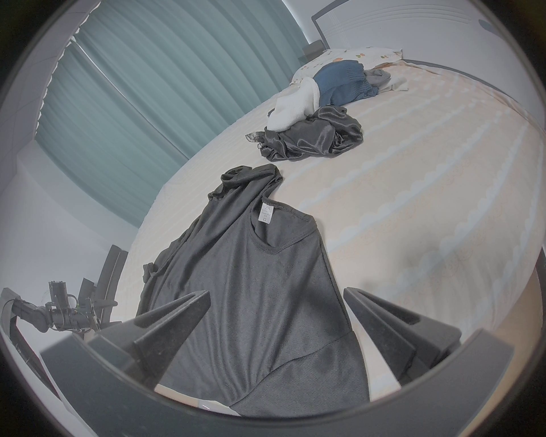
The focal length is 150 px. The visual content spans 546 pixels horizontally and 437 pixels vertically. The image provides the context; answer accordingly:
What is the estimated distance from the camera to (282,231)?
20.9cm

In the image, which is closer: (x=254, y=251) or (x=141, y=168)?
(x=254, y=251)

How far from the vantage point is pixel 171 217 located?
0.541m

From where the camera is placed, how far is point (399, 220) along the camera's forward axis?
0.132 meters

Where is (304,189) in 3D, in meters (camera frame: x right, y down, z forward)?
(0.052, -0.048, 0.236)

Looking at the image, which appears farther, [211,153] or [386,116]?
[211,153]

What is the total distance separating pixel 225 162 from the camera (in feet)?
1.716

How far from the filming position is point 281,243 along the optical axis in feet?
0.642

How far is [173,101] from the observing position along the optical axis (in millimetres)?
1004

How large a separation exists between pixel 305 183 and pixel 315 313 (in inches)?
7.54

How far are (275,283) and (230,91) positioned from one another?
5.271 feet

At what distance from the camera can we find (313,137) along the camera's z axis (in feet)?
0.814

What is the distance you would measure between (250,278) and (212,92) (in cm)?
160.4

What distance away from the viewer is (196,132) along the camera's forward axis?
1.286 m

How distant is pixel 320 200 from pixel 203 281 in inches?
9.35

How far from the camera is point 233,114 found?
1250 millimetres

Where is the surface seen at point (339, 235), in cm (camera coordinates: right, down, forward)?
(7.9, 2.1, 16.5)

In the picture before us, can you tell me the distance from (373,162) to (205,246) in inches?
13.01

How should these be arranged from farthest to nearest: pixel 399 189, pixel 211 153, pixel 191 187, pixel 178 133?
pixel 178 133, pixel 211 153, pixel 191 187, pixel 399 189

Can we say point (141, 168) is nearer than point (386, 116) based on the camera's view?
No

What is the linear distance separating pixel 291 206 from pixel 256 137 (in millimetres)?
228

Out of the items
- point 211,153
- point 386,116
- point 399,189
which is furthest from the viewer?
point 211,153

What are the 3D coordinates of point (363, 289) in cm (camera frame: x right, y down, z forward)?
(8.9, 6.9, 12.1)
